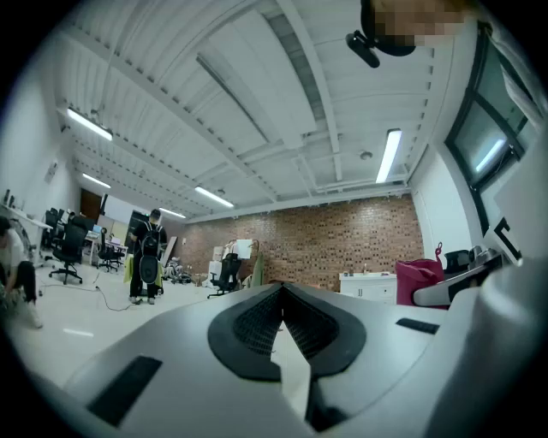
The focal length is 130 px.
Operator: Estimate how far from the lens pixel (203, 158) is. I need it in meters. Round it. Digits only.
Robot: 2.38
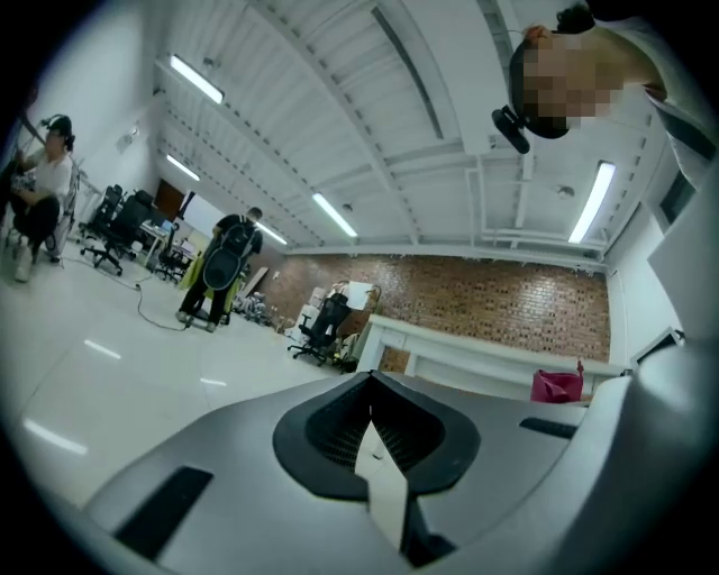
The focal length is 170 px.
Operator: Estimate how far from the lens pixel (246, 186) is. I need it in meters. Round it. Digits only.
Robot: 3.53
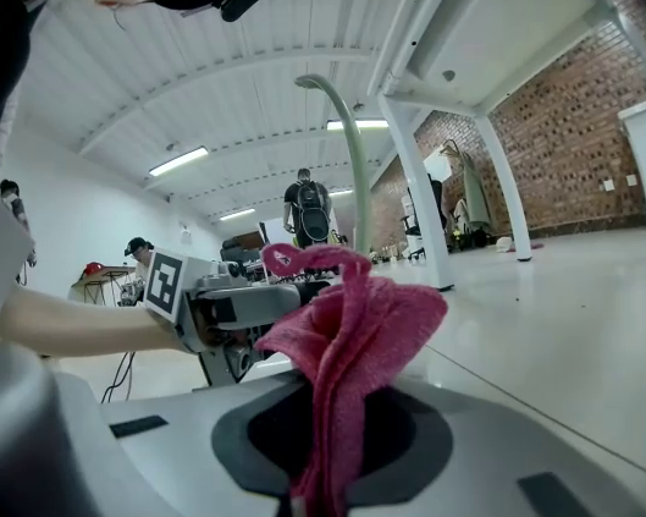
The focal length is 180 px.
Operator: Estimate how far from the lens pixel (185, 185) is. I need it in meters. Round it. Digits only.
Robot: 3.93
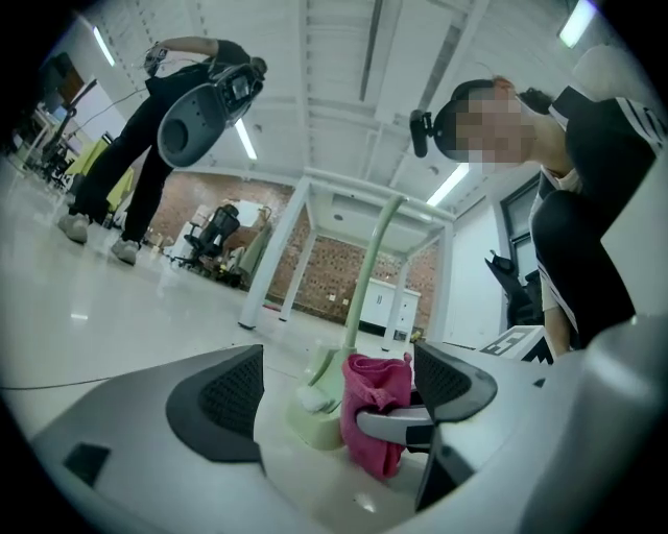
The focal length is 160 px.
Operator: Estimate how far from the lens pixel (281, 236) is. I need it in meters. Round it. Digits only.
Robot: 0.61
